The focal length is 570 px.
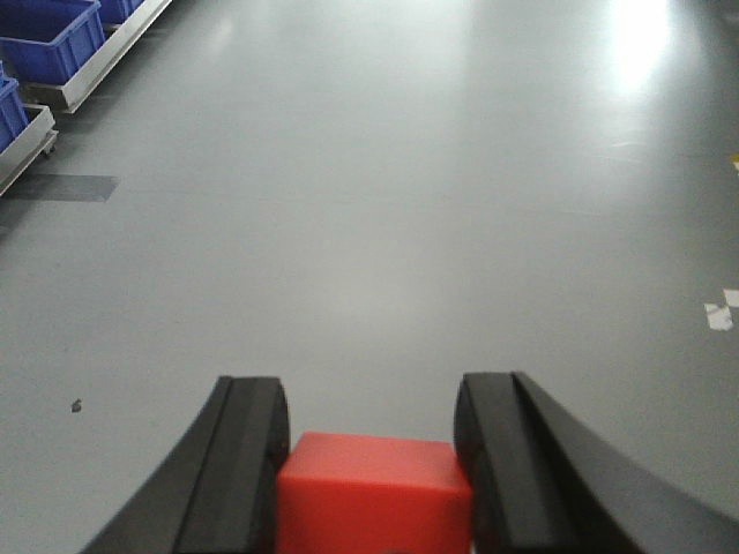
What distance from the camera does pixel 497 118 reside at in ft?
6.186

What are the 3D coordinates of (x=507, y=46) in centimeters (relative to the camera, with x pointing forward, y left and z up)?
(219.1, -53.0, 80.4)

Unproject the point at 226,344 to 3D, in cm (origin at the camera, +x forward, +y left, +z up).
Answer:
(140.0, 34.8, -21.7)

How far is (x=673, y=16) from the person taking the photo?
2162mm

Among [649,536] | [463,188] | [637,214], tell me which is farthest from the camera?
[463,188]

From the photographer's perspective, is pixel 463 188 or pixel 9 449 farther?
pixel 463 188

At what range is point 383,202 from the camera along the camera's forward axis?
5.510 ft

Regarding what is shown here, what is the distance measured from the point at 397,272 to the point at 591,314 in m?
0.477

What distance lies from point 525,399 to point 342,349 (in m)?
1.255

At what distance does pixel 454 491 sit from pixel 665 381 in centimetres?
125.4

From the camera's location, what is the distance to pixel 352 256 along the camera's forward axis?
1.545m

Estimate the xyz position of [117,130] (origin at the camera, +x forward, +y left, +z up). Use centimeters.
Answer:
(214.1, 93.9, 46.9)

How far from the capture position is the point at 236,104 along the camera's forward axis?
2.169 meters

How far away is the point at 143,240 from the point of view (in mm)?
1703

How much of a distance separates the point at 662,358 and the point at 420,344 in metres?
0.514

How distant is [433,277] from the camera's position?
1457 millimetres

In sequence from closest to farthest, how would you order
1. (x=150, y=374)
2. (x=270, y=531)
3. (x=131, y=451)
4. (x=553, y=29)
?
(x=270, y=531)
(x=131, y=451)
(x=150, y=374)
(x=553, y=29)

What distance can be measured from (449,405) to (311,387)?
317mm

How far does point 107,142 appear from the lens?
2094 millimetres

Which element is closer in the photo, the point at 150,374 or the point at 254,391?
the point at 254,391

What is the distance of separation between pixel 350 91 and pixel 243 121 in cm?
41.1

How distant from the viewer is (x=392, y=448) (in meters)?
0.117
